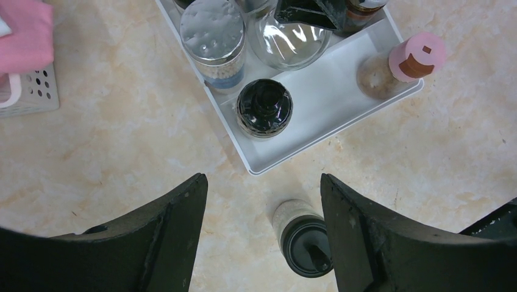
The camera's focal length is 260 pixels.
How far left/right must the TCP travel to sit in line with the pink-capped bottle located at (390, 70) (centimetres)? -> 15.4 centimetres to the right or so.
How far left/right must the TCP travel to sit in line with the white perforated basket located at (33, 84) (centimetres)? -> 28.0 centimetres to the left or so.
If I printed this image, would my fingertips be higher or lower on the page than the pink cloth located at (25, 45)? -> The fingertips are lower in the image.
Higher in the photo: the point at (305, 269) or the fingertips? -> In the photo, the fingertips appear higher than the point at (305, 269).
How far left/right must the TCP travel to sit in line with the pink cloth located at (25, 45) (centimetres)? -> 24.5 centimetres to the left or so.
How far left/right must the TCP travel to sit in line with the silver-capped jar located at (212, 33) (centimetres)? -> 4.4 centimetres to the left or so.
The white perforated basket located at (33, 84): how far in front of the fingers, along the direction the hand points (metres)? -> Estimated 0.180 metres.
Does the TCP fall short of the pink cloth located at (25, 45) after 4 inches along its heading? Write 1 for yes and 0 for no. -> 1
